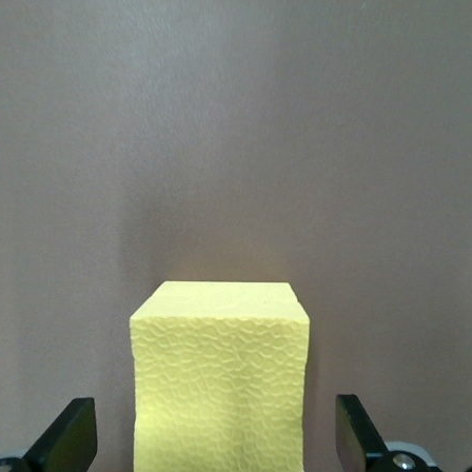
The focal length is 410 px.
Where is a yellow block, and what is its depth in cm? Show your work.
Pixel: (220, 348)
Edges: (135, 381), (303, 383)
Size in pixels = √((303 - 135)² + (383 - 381)²) = 168 px
Real size ≈ 5.4 cm
Distance from the camera = focal length · real size / size in pixels = 410 · 5.4 / 168 = 13.2 cm
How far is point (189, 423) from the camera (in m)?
0.133
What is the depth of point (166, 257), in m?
0.194
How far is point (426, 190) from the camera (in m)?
0.188
